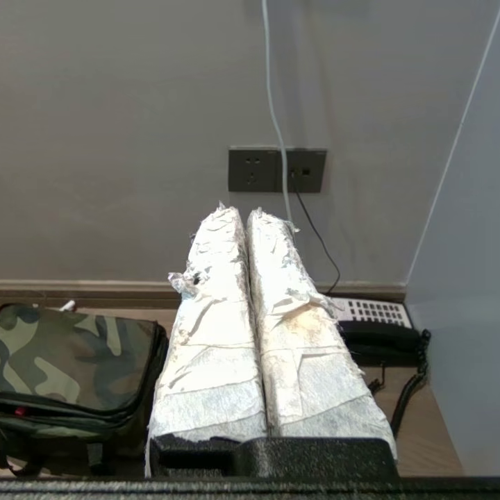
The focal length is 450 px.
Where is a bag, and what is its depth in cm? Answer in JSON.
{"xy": [64, 357], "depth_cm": 75.6}
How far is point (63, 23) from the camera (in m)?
0.680
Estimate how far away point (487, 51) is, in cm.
68.3
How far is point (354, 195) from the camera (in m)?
0.870
